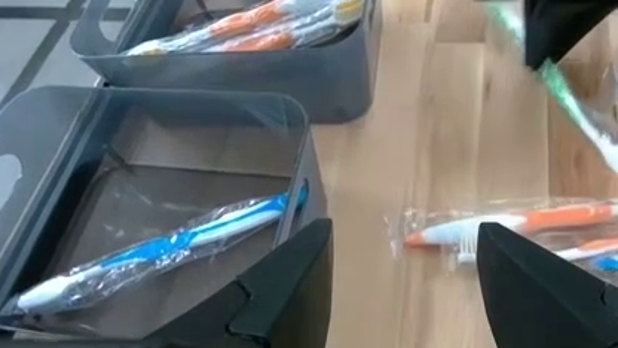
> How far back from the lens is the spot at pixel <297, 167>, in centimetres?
24.2 cm
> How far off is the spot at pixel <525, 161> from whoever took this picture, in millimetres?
291 mm
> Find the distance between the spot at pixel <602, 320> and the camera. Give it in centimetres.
6.0 cm
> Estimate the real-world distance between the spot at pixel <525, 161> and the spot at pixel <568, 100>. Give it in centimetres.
5.6 cm
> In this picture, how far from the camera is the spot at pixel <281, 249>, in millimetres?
91 mm
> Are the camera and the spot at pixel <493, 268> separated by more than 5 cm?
Yes
